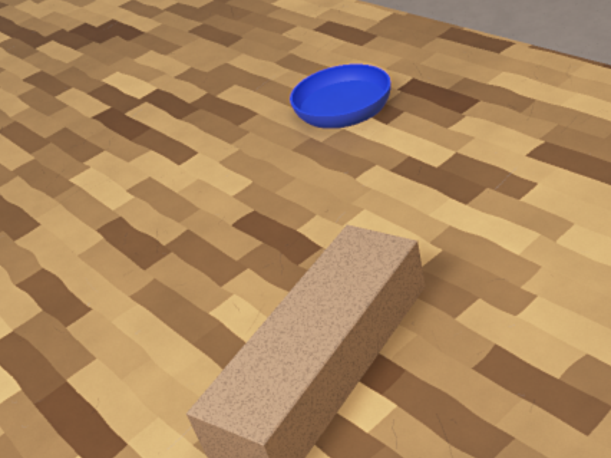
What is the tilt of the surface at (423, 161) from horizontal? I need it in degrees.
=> 0
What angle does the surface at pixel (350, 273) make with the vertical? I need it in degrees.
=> 90
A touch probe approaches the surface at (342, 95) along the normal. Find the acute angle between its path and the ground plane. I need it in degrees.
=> 90
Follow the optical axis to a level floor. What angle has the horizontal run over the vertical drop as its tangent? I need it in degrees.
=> 54
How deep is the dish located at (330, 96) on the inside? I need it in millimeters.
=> 12
